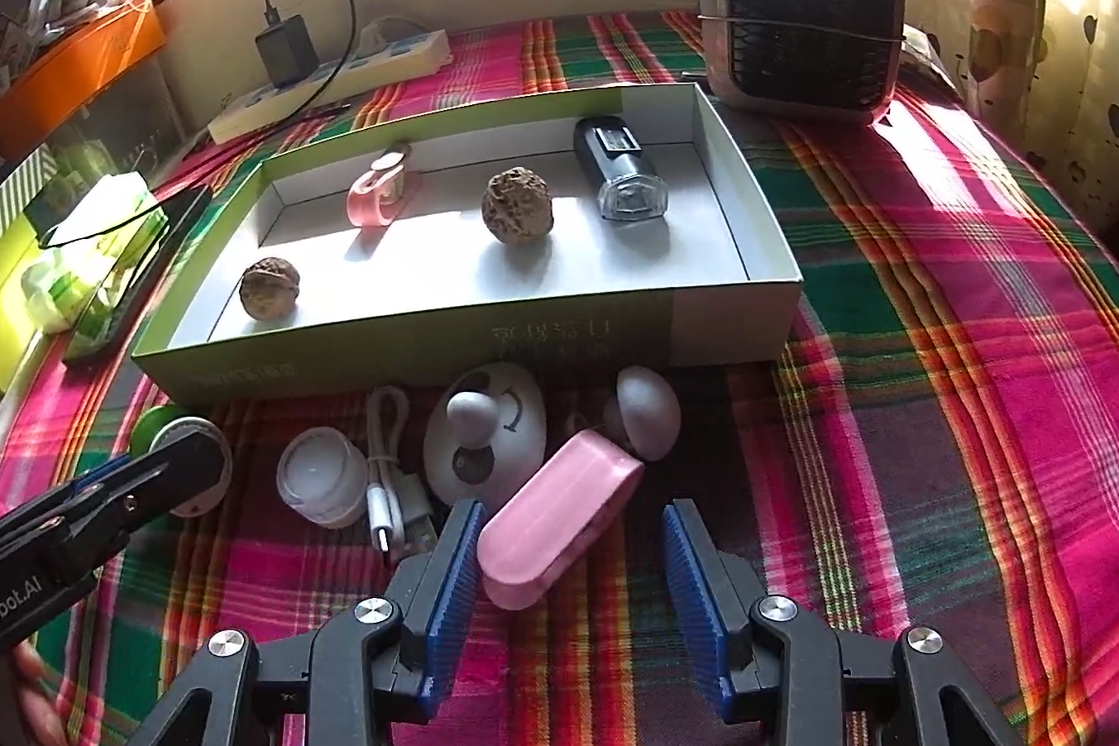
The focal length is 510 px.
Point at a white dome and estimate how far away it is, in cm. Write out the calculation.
Position in the image: (646, 409)
Edge pixels: (638, 366), (661, 458)
Size in pixels = √((661 − 638)² + (458 − 366)²) = 95 px
Real size ≈ 2.5 cm
Depth = focal length × real size / size in pixels = 510 × 2.5 / 95 = 13.4 cm
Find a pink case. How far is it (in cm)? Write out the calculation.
Position in the image: (561, 518)
Edge pixels: (485, 591), (620, 448)
Size in pixels = √((620 − 485)² + (591 − 448)²) = 197 px
Real size ≈ 4.7 cm
Depth = focal length × real size / size in pixels = 510 × 4.7 / 197 = 12.2 cm
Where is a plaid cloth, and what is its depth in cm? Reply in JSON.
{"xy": [987, 409], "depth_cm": 13.3}
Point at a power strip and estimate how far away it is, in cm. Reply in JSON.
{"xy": [334, 83], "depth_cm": 35.9}
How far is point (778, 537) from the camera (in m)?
0.123
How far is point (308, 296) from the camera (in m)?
0.201
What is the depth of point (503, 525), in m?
0.111
